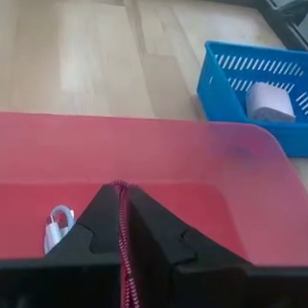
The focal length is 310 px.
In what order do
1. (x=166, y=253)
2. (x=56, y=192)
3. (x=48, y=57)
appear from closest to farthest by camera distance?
(x=166, y=253)
(x=56, y=192)
(x=48, y=57)

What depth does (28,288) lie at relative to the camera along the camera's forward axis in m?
0.033

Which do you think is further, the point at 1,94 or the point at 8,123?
the point at 1,94

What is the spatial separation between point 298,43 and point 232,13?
10.9cm

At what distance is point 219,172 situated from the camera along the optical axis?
10.75 inches

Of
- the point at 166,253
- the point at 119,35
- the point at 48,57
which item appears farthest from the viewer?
the point at 119,35

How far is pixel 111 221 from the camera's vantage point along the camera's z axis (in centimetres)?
7.8

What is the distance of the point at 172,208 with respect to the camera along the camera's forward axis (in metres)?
0.258

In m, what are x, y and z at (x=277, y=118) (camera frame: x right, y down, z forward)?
(0.124, -0.036, 0.346)

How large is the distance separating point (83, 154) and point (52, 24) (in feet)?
0.749

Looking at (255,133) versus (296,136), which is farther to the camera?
(296,136)

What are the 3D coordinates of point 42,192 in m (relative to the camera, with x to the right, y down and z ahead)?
(-0.084, 0.029, 0.226)

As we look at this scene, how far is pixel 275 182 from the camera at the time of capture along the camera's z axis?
23.4 cm

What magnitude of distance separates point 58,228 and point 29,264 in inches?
6.93

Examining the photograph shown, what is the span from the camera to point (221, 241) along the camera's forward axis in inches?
10.04

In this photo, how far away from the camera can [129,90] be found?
1.091 feet

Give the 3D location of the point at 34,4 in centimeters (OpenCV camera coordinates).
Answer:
(-15.3, -19.2, 38.0)

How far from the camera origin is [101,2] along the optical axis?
0.431 metres

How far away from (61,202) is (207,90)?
0.190 meters

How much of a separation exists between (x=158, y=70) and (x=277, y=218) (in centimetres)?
21.5

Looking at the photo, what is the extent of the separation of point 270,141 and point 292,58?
176 mm

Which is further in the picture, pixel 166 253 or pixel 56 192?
pixel 56 192

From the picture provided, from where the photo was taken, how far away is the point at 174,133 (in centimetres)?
22.8
